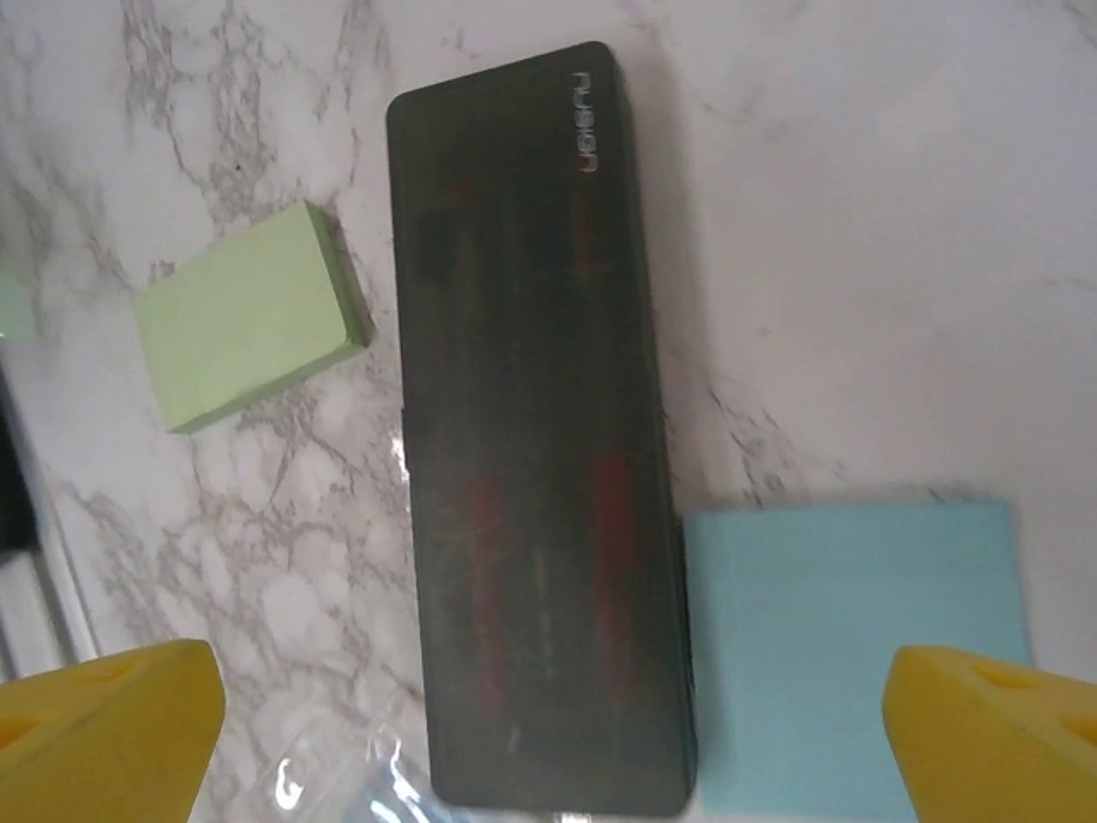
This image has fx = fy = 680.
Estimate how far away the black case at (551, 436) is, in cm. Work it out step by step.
Real size ~ 6.9 cm
Endpoints: (405, 448), (662, 427)
Size in the image = sqrt((662 - 405)**2 + (448 - 427)**2) = 258 px
Depth = focal length * real size / size in the image = 680 * 6.9 / 258 = 18.2 cm
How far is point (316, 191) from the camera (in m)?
0.23
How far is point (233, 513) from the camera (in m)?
0.23
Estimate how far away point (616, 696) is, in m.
0.17
